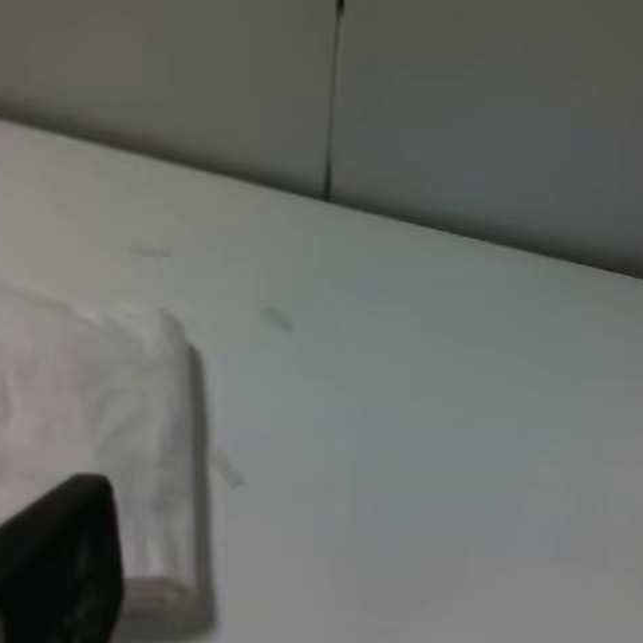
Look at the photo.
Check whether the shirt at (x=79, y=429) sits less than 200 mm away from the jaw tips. No.
